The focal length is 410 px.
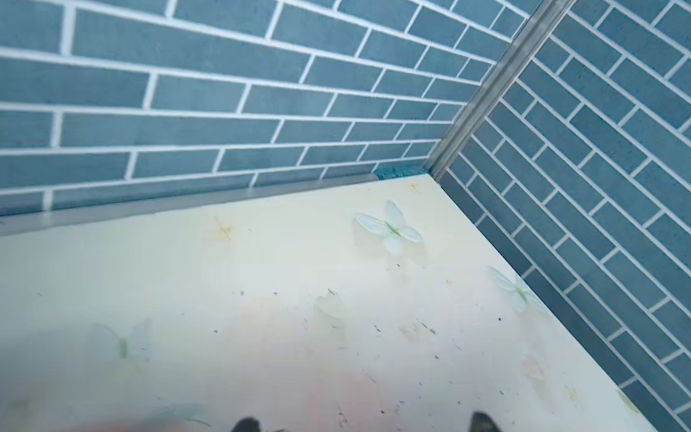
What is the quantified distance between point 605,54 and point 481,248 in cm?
34.9

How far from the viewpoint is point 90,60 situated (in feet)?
1.006

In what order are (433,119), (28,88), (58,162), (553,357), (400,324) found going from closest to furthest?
(28,88) → (58,162) → (400,324) → (553,357) → (433,119)

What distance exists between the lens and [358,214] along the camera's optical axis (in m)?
0.577

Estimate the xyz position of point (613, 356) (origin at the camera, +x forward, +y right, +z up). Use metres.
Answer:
(0.673, 0.450, -0.218)

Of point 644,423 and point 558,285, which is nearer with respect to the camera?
point 644,423

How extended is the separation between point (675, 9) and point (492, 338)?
1.672ft

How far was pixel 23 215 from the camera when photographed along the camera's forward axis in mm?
373

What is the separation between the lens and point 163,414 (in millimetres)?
304

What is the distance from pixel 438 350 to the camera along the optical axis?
0.481 m

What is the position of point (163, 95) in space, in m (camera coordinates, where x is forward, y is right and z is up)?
(0.364, -0.161, 0.100)

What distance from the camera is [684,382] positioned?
0.610 metres

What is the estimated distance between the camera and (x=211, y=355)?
348mm

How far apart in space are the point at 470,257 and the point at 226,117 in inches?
16.77

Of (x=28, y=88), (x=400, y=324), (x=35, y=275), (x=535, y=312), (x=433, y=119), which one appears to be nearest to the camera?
(x=28, y=88)

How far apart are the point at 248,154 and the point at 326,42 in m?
0.155

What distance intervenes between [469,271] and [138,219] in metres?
0.456

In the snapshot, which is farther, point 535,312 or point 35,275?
point 535,312

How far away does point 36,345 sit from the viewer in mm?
294

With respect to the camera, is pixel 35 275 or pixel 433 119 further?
pixel 433 119

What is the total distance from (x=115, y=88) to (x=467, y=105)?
604 mm

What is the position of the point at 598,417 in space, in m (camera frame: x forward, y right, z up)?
(0.541, 0.338, -0.249)

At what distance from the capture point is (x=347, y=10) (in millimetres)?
415
